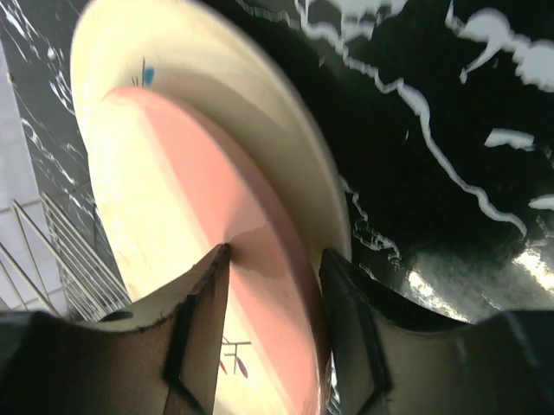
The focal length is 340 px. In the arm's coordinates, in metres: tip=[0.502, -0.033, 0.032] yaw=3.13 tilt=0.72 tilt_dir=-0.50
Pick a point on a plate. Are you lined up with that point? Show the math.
Plate: pixel (171, 47)
Spot straight below the gripper: (276, 255)
Gap right in the picture ~ -0.065 m
Gap up in the picture ~ 0.078 m
Picture right, in the arm's axes = (cos(yaw), sin(yaw)) = (cos(3.13), sin(3.13)) = (-1.000, 0.012)
Picture up, in the arm's axes = (-sin(yaw), cos(yaw)) = (-0.012, -1.000)
Move = gap right * picture right + gap up * picture up = -0.065 * (-1.000, 0.012) + 0.078 * (-0.012, -1.000) = (0.064, -0.079) m
Goal = tip + move = (0.502, -0.033) + (0.064, -0.079) = (0.566, -0.112) m
Length of the move = sqrt(0.064**2 + (-0.079)**2) = 0.102 m
Lined up (within 0.02 m)? 0.102 >= 0.02, so no
